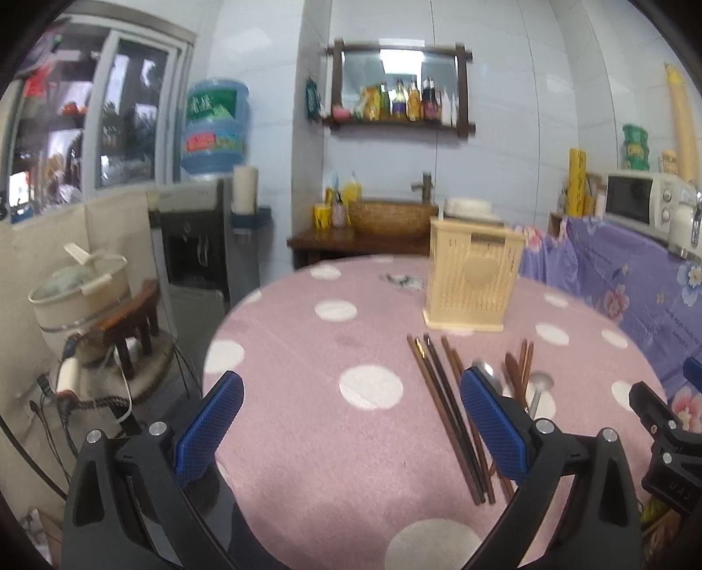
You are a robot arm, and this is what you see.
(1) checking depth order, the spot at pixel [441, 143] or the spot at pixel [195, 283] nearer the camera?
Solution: the spot at pixel [195, 283]
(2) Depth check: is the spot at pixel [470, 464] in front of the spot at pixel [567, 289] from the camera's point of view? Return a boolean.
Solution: true
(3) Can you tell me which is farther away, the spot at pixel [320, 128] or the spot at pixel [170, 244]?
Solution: the spot at pixel [320, 128]
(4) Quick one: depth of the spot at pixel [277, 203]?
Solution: about 1028 millimeters
